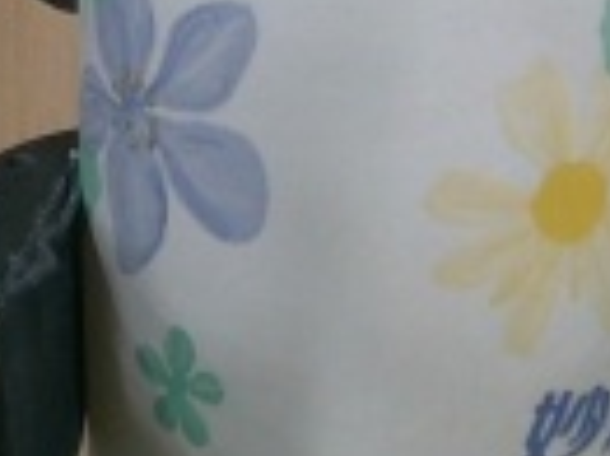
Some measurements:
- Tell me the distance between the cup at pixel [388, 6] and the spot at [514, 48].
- I'd say 0.4 in.
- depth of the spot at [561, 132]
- The depth is 2.8 in.
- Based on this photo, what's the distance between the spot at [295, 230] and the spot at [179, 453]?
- Around 0.8 in.
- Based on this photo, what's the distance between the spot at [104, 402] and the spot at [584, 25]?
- The distance is about 1.9 in.
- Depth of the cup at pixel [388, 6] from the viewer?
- It's 2.6 in away.
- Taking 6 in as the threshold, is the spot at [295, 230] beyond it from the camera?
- no
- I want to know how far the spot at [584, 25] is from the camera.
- I'd say 2.7 in.
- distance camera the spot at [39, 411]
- I'd estimate 3.0 in.
